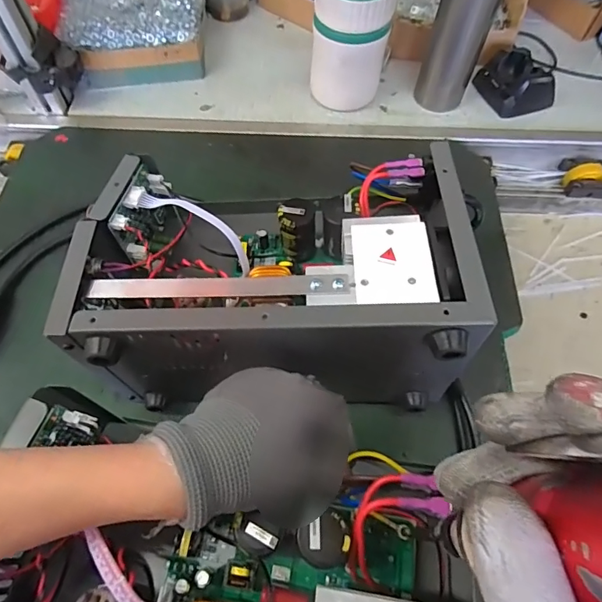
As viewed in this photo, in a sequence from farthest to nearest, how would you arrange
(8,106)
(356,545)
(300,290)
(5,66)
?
(8,106), (5,66), (300,290), (356,545)

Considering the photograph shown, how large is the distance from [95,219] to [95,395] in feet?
0.594

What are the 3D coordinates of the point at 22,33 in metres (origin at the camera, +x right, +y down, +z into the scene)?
(-0.327, -0.314, 0.492)

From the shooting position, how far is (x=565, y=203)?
2.001 feet

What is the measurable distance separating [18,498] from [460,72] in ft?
2.062

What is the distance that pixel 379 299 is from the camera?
0.292m

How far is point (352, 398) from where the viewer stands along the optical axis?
32.2cm

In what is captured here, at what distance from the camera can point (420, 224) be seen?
1.051ft

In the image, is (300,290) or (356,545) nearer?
(356,545)

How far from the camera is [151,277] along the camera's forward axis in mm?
313

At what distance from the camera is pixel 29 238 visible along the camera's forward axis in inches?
19.47

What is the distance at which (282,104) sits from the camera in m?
0.616

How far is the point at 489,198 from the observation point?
0.531 m

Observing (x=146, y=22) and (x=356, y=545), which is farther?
(x=146, y=22)

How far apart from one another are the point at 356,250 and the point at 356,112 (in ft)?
1.220

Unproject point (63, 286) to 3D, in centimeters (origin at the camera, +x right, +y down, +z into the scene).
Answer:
(-15.6, -1.0, 28.8)

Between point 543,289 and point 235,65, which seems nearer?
point 543,289

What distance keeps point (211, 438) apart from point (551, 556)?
15.5 centimetres

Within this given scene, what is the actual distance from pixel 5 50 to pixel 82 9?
14.4 cm

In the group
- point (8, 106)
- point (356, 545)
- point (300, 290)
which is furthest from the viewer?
point (8, 106)

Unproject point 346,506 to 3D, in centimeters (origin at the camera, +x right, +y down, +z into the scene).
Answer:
(2.5, 11.6, 26.6)

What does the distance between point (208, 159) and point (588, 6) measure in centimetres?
60.7

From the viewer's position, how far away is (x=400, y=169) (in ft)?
1.162
